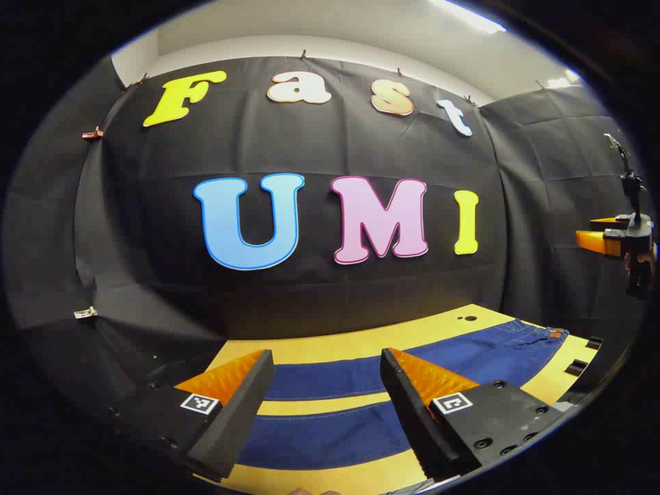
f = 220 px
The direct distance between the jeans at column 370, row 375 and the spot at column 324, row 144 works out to 83.0 cm.
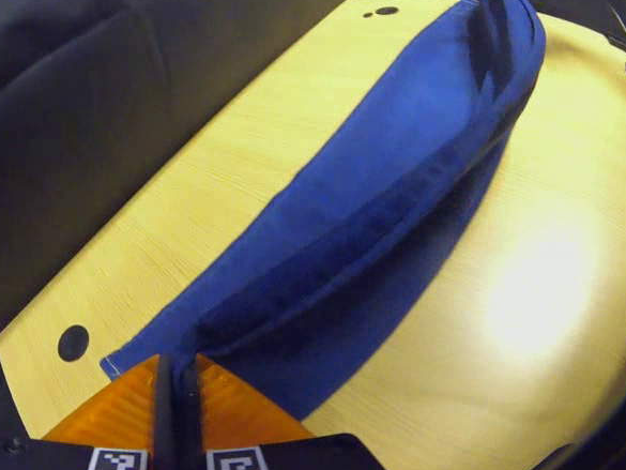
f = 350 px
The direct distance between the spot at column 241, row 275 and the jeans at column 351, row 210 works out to 12.8 cm.
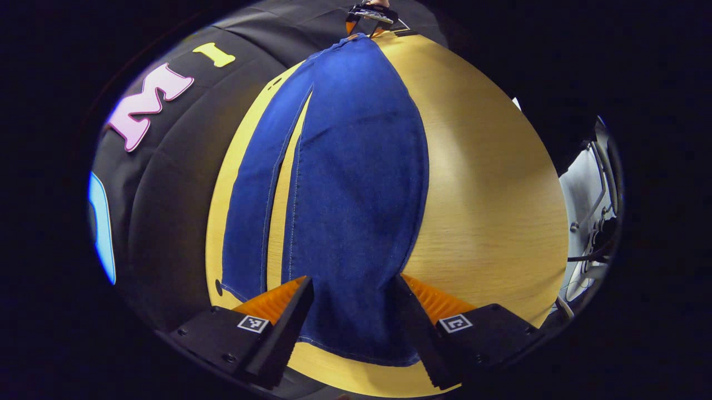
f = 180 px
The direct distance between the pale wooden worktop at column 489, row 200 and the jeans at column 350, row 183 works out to 14.0 cm.
